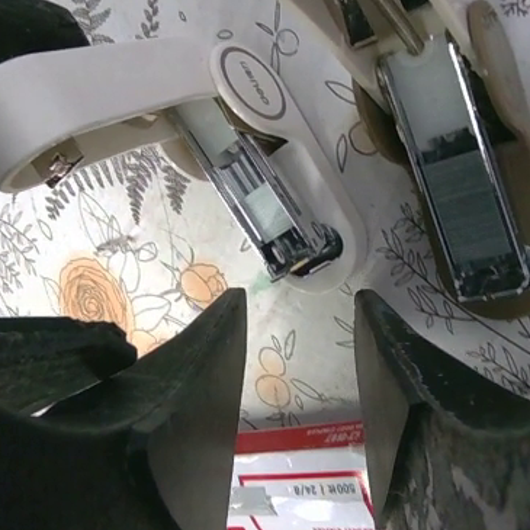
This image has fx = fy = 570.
The Euclidean distance from the gripper fingertips to the small white stapler at <221, 113> is 0.052 m.
